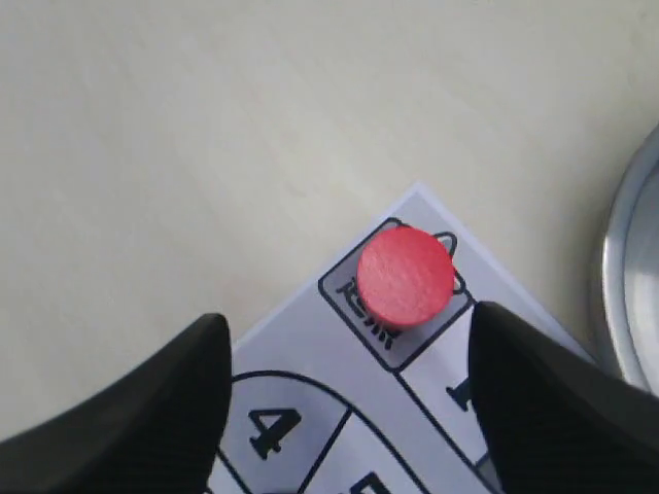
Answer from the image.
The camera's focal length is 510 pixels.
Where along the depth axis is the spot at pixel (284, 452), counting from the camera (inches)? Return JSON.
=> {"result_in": 8.4}
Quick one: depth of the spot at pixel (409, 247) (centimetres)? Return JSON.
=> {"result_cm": 17.2}
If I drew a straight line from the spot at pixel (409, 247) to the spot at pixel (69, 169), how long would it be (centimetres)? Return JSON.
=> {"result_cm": 17.2}
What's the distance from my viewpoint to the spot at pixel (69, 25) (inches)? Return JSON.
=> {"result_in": 10.4}
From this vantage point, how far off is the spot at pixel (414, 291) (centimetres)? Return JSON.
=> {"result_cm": 16.8}
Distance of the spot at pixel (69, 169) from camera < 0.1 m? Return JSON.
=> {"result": false}
